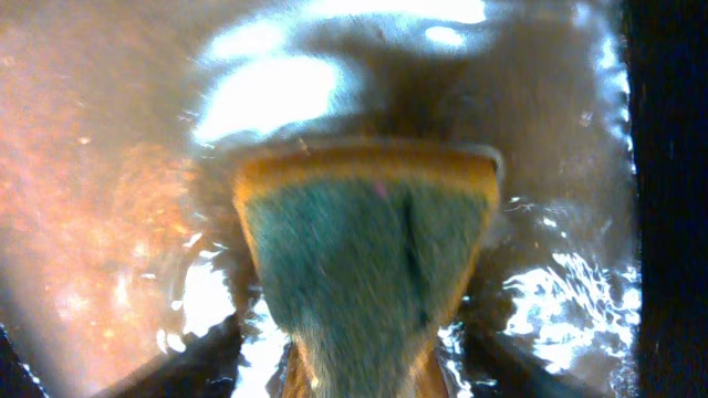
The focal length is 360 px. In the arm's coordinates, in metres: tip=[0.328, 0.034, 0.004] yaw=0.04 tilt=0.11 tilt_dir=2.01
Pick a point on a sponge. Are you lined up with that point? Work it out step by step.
Sponge: pixel (365, 260)
Going straight down, the gripper lands at: (350, 329)
Offset right in the image ≈ 0.003 m
Offset up in the image ≈ 0.027 m
Image right, in the arm's axes = (cos(yaw), sin(yaw)) = (cos(0.04), sin(0.04)) = (0.999, 0.040)
Image up, in the arm's axes = (-sin(yaw), cos(yaw)) = (-0.040, 0.999)
Move = offset right × image right + offset up × image up = 0.003 × (0.999, 0.040) + 0.027 × (-0.040, 0.999) = (0.002, 0.027) m
Target = tip + move = (0.328, 0.034) + (0.002, 0.027) = (0.330, 0.061) m
Length of the move = √(0.002² + 0.027²) = 0.027 m
Lined up (within 0.02 m)? 0.027 ≥ 0.02, so no
